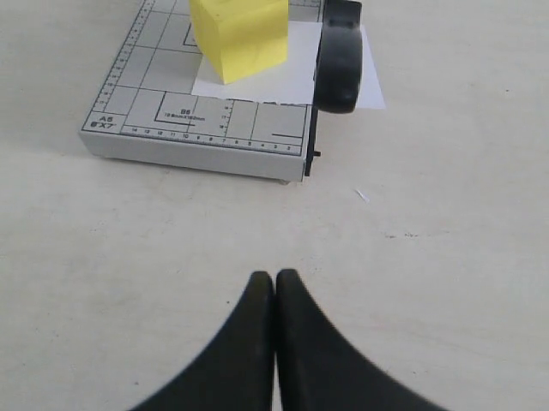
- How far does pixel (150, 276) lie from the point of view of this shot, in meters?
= 0.307
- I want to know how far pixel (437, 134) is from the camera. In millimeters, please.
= 386
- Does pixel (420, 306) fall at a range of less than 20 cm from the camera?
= no
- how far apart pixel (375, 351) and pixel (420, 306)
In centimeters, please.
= 4.7
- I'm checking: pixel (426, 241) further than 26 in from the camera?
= no
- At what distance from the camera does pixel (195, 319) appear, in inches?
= 11.4
